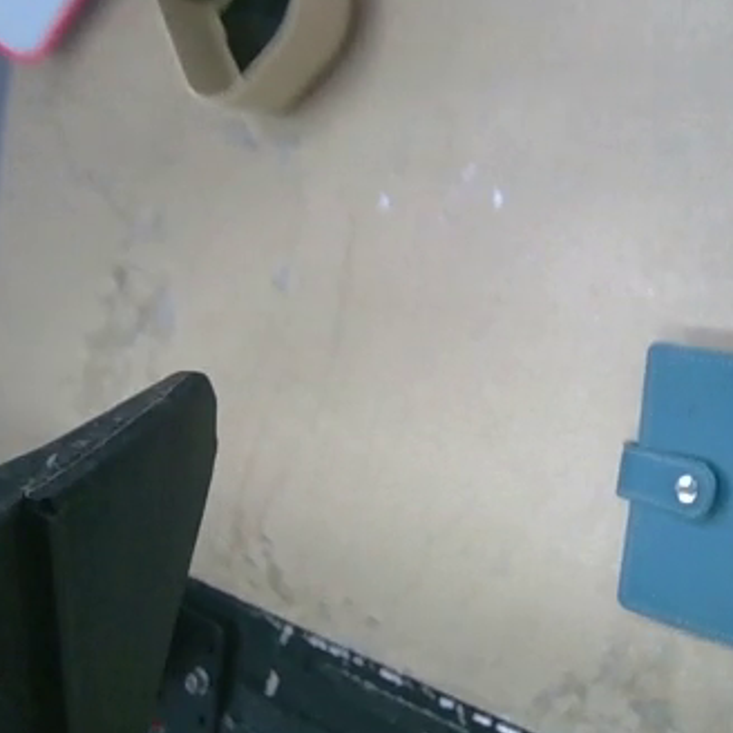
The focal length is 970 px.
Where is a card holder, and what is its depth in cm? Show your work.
Pixel: (718, 559)
Edges: (716, 351), (716, 640)
Span in pixels = 640 - 351 = 289 px
Real span ≈ 10.5 cm
Depth = focal length * real span / span in pixels = 970 * 10.5 / 289 = 35.2 cm
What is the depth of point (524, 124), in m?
0.440
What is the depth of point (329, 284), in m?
0.507
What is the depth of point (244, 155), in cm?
55.6
